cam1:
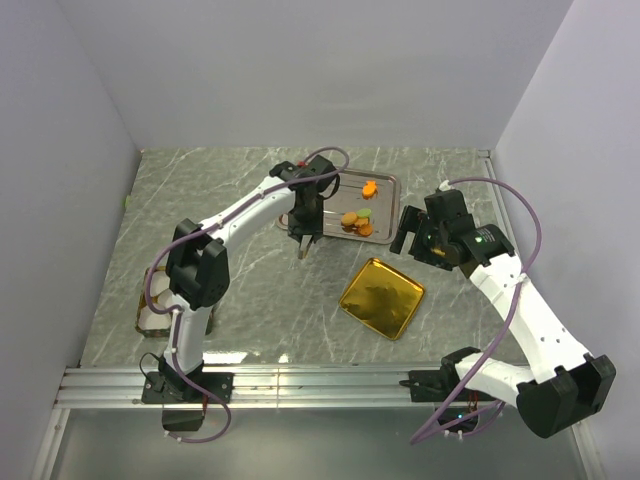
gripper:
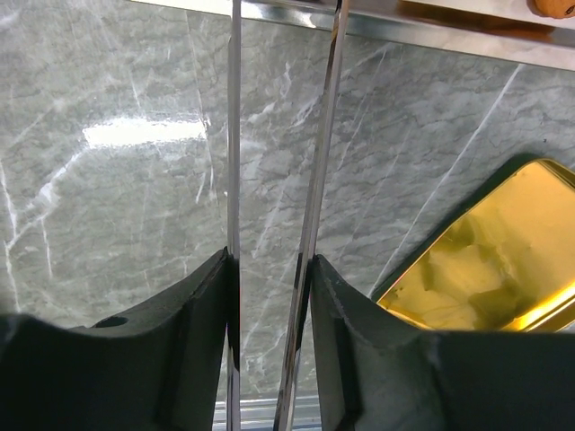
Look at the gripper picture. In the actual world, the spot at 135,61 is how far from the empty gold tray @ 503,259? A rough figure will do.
Around 31 centimetres.
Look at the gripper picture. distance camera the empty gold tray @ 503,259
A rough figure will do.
Around 29 centimetres.
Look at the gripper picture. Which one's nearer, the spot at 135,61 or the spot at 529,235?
The spot at 135,61.
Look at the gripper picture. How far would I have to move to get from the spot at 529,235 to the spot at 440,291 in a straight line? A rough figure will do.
Around 8 centimetres.
